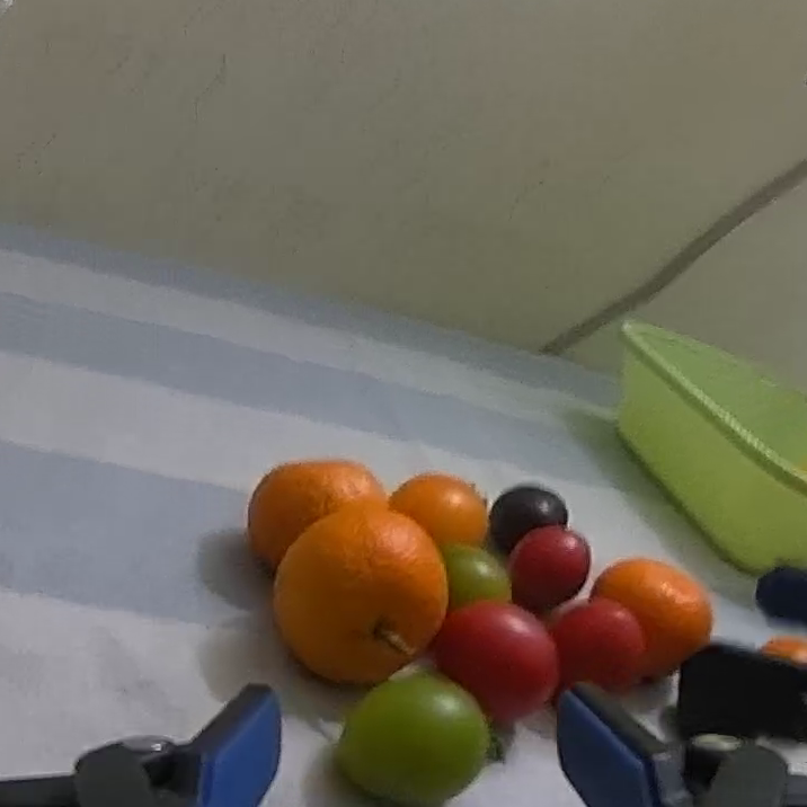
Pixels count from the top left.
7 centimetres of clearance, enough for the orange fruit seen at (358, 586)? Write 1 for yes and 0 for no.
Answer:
1
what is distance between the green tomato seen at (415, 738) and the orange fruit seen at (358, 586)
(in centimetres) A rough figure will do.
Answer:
Just about 4 centimetres.
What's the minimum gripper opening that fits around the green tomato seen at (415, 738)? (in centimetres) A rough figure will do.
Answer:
Just about 3 centimetres.
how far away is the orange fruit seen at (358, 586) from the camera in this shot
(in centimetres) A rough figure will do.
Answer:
Depth: 18 centimetres.
